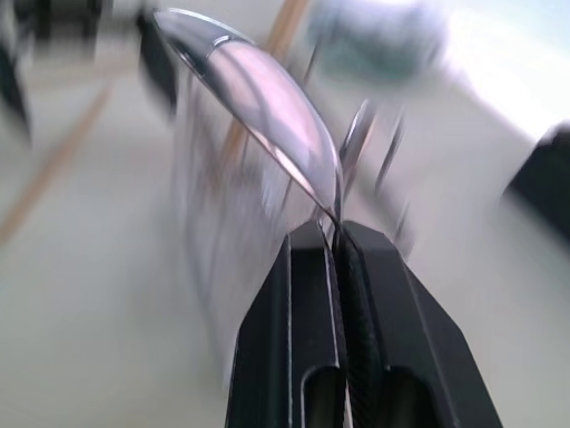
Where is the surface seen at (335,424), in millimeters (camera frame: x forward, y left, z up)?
(64, -7, -30)

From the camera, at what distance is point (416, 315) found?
6.6 centimetres

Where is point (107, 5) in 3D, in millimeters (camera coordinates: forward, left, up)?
(268, 112, 132)

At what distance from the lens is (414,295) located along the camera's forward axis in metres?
0.069

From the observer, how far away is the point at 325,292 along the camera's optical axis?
69mm

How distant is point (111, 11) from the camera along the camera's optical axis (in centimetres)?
27.2

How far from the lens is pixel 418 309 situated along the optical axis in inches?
2.65

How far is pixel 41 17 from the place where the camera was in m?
0.254

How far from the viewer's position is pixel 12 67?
260 mm

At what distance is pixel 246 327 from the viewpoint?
67 mm

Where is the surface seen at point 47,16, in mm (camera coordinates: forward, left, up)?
(255, 144, 120)

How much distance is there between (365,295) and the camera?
0.225 feet
